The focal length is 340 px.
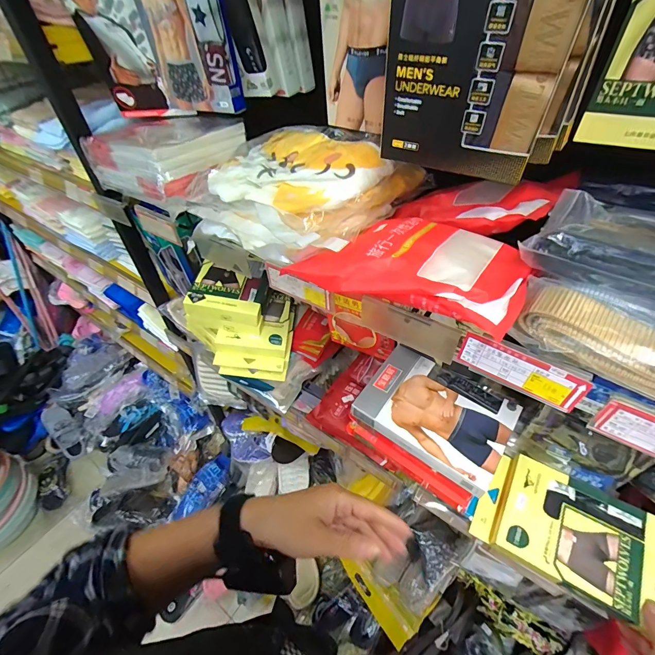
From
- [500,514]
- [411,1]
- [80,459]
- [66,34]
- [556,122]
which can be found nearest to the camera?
[411,1]

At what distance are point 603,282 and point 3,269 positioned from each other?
220.0 centimetres

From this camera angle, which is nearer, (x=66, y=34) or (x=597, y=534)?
(x=597, y=534)

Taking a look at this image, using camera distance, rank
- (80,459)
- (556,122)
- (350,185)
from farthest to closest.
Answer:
(80,459), (350,185), (556,122)

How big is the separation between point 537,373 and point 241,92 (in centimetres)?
54.4

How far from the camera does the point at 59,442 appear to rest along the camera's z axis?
4.830ft

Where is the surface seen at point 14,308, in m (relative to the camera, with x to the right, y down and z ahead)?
(-1.595, -0.096, 1.737)

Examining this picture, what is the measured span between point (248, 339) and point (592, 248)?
52.6 cm

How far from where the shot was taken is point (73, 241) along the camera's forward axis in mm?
1007

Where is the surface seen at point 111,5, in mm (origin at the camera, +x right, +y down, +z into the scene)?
(-313, -465, 494)

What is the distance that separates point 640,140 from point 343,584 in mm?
1064

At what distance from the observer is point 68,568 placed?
31.2 centimetres

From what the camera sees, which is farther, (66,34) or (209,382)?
(209,382)

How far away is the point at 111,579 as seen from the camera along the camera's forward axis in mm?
304

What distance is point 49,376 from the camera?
1.553 meters

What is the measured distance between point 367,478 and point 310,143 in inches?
33.91

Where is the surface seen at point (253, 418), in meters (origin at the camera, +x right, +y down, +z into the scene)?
(-0.244, 0.300, 1.125)

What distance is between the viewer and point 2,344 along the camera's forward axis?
1705 millimetres

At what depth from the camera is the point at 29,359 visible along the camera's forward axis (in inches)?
62.50

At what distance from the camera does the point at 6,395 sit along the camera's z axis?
5.027 ft

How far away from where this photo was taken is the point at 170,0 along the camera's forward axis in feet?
1.441

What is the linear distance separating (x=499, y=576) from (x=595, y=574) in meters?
0.260

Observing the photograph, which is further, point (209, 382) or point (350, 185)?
point (209, 382)
